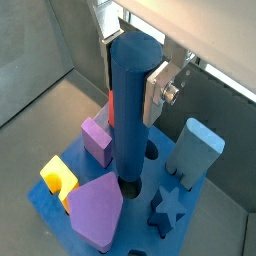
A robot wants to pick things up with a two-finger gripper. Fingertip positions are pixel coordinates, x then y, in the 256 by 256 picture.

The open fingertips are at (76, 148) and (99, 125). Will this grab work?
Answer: Yes

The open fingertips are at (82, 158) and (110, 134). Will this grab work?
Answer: Yes

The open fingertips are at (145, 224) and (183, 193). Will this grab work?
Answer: No

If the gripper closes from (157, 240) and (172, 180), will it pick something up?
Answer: No

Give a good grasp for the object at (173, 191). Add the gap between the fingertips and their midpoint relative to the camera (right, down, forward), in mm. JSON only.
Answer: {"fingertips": [[149, 188], [177, 236]], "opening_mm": 64, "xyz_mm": [57, 96, 238]}

